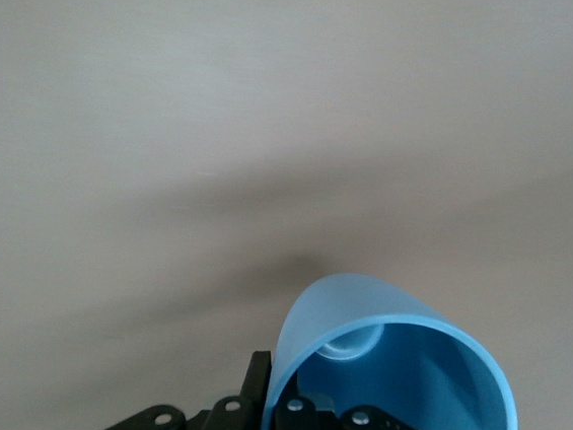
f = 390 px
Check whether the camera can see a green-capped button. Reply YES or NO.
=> NO.
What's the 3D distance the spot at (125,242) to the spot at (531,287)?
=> 364 millimeters.
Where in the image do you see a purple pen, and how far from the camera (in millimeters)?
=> Not in the image.
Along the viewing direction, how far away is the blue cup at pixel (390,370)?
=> 203 millimeters.
